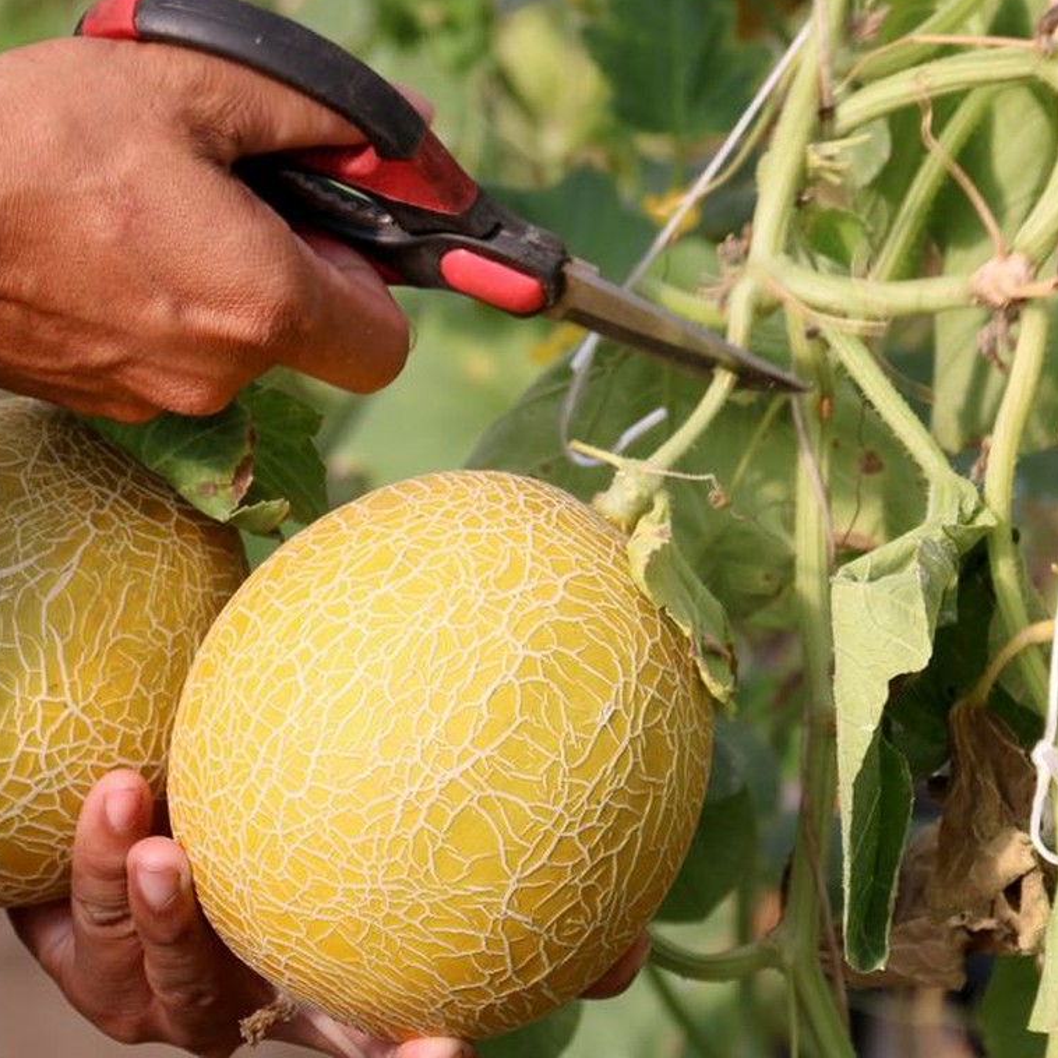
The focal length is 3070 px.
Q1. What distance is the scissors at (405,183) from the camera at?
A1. About 81.2 cm

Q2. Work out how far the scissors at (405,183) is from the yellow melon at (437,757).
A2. About 15.6 cm

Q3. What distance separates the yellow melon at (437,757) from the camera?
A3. About 76.0 cm

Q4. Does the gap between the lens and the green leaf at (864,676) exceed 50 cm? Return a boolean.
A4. True

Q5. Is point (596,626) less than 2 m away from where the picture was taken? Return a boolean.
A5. True

